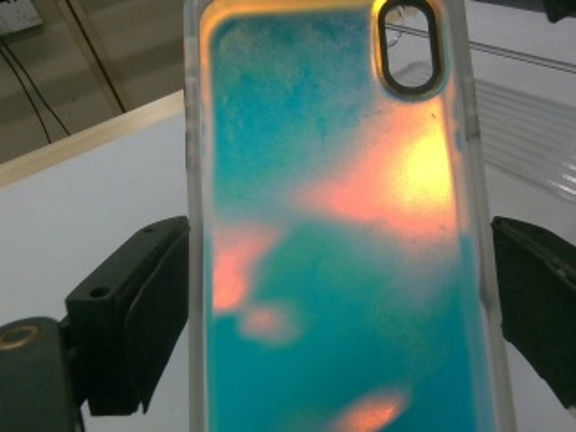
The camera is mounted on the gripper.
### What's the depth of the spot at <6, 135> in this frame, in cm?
124.8 centimetres.

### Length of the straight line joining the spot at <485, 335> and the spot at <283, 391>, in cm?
4.5 centimetres.

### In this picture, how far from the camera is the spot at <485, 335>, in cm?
8.2 centimetres.

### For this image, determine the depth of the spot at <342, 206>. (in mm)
88 millimetres.

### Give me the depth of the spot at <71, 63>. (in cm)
126.7 centimetres.

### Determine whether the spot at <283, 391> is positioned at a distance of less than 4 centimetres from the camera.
No.

